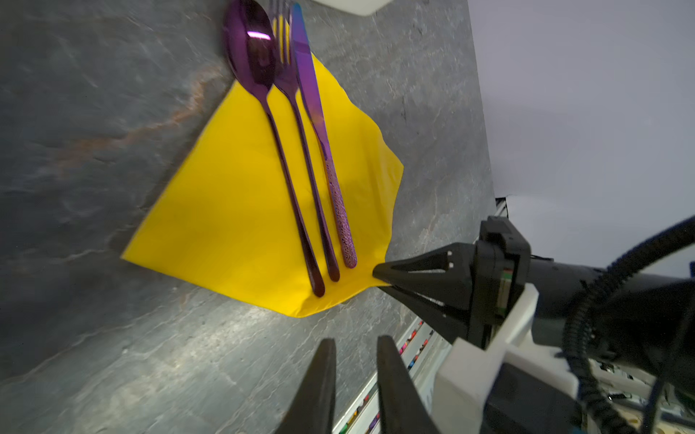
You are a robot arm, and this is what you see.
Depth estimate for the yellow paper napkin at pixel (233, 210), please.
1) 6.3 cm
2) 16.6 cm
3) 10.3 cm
2
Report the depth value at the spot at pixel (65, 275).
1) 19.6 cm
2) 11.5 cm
2
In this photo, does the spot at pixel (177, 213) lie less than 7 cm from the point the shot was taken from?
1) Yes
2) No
2
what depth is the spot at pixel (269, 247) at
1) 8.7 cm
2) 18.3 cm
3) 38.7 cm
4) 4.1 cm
2
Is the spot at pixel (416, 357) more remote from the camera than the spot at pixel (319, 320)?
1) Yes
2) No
1
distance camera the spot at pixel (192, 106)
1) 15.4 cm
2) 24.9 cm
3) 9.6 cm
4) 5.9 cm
1
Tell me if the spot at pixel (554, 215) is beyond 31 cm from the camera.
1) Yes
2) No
1
